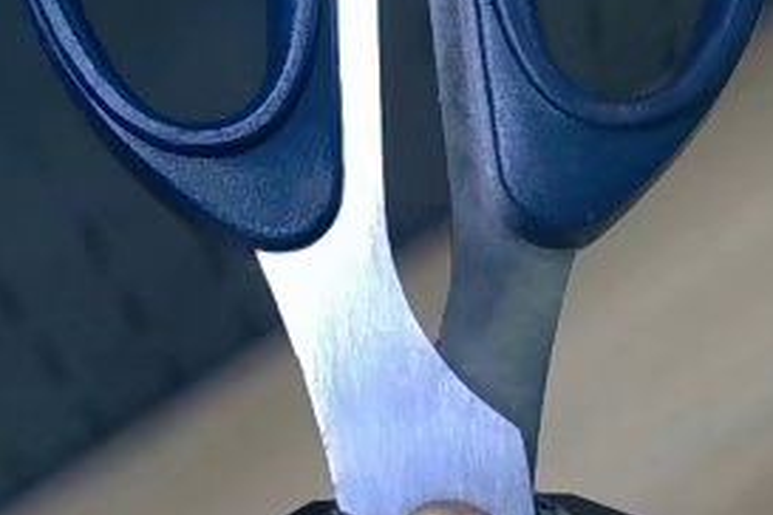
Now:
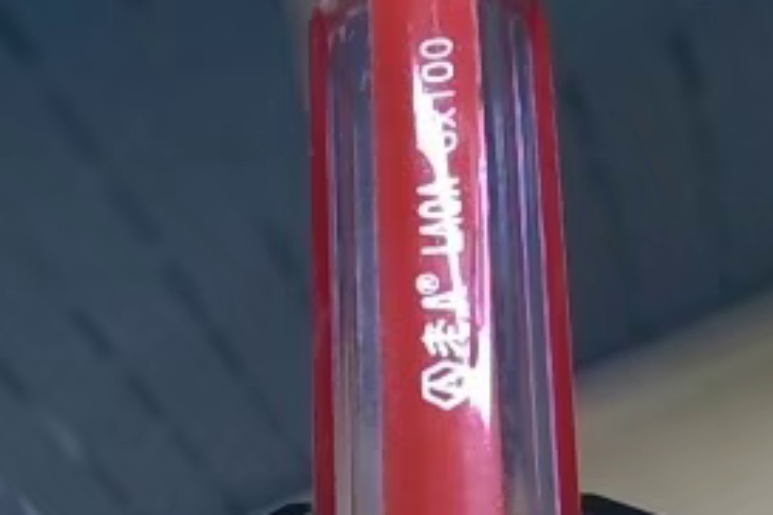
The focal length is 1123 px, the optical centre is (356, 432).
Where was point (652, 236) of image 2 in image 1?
[85, 324]
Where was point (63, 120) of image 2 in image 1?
out of view
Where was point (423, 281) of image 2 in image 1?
moved
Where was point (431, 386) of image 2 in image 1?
out of view
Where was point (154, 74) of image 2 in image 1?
out of view
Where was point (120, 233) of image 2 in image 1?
out of view
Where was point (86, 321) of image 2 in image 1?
out of view
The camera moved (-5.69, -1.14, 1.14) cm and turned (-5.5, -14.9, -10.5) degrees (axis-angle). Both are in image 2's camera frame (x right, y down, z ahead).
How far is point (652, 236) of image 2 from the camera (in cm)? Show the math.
Match in image 1: (85, 324)
Lens distortion: small
With the camera's turn undone = (85, 324) rotated by (5.5, 14.9, 10.5) degrees = (413, 197)
Disparity in x = 413 - 652 = -239 px
Pixels from centre = 413 - 356 = 57 px
Depth = (focal length * move right - pixels from centre * move ahead) / disparity = (1123 * (-5.69) - 57 * 1.14) / (-239) = (-6389.87 - 64.98) / (-239) = -6454.85 / (-239) = 27.0 cm
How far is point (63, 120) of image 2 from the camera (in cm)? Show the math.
Match in image 1: out of view, so can't triangulate
Depth ~ 21.8 cm
